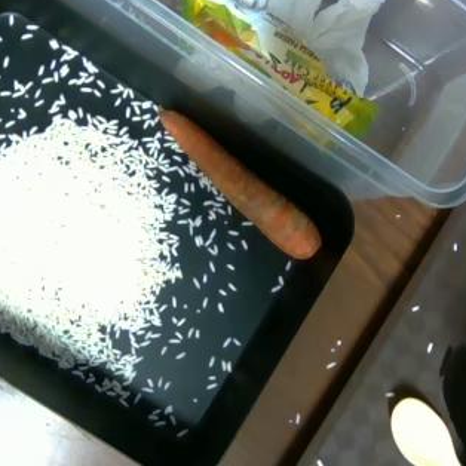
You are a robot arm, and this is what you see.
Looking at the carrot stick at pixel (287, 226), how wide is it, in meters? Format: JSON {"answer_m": 0.022}
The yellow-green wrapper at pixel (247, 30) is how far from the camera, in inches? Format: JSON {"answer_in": 10.6}
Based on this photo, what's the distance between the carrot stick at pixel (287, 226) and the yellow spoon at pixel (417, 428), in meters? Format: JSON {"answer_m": 0.158}
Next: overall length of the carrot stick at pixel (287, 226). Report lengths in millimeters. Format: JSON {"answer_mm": 128}
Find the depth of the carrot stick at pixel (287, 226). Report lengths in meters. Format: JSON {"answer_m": 0.290}
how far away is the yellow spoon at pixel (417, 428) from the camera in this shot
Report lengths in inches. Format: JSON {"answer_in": 12.1}
